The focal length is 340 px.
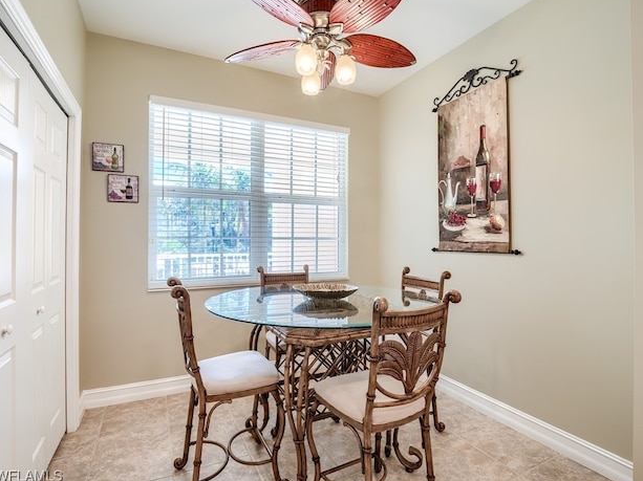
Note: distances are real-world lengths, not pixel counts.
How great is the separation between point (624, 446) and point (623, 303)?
73cm

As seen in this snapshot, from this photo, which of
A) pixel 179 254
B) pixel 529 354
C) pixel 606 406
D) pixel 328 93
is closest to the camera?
pixel 606 406

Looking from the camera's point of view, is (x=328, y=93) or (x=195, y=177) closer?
(x=195, y=177)

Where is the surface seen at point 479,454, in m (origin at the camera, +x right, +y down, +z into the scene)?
(0.92, 1.24, 1.98)

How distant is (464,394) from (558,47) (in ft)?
8.05

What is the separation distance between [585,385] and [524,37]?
2.17 meters

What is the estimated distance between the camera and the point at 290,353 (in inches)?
62.8

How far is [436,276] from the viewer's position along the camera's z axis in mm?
2909

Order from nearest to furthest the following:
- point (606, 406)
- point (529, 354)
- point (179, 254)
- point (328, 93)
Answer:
point (606, 406) → point (529, 354) → point (179, 254) → point (328, 93)

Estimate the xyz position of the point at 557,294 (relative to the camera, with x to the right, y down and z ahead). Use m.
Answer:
(1.42, 0.33, 2.05)

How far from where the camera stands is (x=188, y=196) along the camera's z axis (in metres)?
2.82

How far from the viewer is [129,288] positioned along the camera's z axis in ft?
8.49

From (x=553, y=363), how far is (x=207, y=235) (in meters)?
2.64

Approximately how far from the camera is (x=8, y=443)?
1.30 metres

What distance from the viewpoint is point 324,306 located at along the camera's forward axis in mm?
1895

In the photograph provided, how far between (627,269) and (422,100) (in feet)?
6.71

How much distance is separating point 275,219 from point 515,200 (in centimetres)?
196

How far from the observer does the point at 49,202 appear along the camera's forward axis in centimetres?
183

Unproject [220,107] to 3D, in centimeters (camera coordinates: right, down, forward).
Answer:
(-87, -114, 290)

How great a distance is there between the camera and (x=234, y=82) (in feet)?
9.70

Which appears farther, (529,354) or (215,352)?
(215,352)

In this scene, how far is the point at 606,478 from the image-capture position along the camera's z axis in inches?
70.7

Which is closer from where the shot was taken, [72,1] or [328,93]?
[72,1]
